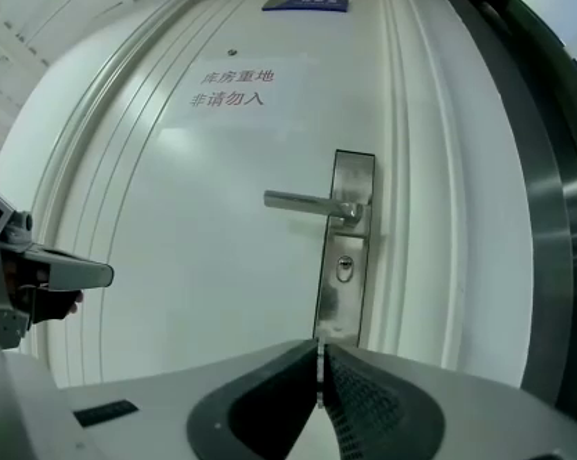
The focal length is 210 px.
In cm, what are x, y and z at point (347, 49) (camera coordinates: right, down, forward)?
(13.4, -46.9, 43.1)

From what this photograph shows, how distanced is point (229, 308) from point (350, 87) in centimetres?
49.2

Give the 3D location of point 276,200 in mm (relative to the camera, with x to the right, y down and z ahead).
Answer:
(-17, -38, 275)

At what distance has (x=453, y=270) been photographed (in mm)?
229

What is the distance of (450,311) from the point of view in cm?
21.6

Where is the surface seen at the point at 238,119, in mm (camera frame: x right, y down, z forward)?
(-107, -226, 409)

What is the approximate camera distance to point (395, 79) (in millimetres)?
349

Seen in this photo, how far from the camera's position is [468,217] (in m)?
0.247

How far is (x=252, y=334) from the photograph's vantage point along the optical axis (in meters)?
0.303

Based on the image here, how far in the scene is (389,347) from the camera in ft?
0.777

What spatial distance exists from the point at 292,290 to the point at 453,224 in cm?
25.9

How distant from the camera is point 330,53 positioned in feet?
1.421

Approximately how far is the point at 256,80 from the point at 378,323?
0.546 meters

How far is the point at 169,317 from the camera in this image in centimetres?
32.9

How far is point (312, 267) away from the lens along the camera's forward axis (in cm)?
31.6

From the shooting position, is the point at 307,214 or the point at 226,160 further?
the point at 226,160

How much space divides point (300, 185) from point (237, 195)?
11.1cm

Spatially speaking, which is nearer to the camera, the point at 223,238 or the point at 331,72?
the point at 223,238

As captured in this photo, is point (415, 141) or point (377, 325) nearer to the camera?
point (377, 325)

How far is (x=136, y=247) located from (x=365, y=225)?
0.420m

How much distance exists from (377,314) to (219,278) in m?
0.248
